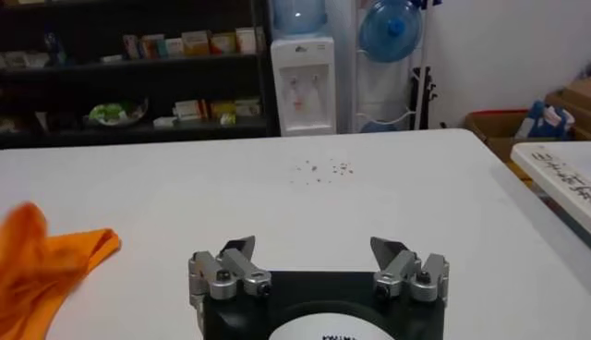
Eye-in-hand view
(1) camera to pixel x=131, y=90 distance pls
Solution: That's 191.4 centimetres.
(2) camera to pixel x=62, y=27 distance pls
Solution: That's 176.8 centimetres.
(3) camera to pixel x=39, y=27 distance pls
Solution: That's 177.8 centimetres.
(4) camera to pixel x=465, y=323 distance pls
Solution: That's 29.2 centimetres.
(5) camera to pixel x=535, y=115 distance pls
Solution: That's 161.0 centimetres.
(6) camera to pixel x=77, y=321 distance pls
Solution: That's 33.3 centimetres.
